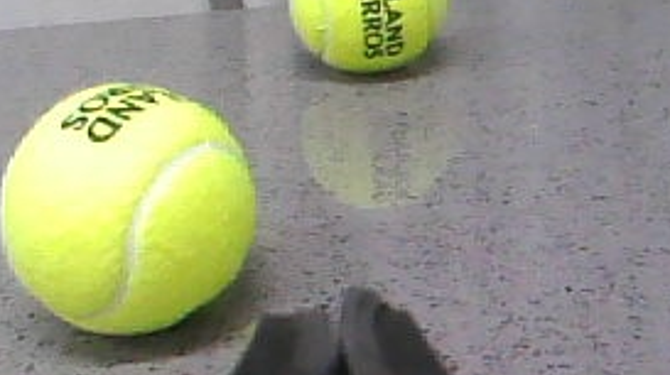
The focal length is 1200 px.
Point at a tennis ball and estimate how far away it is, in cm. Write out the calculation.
Pixel: (123, 202)
Edges: (126, 84), (126, 332)
Span in the image = 332 - 84 = 248 px
Actual span ~ 6.6 cm
Depth = focal length * actual span / span in the image = 1200 * 6.6 / 248 = 31.9 cm
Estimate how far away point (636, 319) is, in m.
0.320
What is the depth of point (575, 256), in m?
0.357
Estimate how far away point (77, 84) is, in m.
0.556
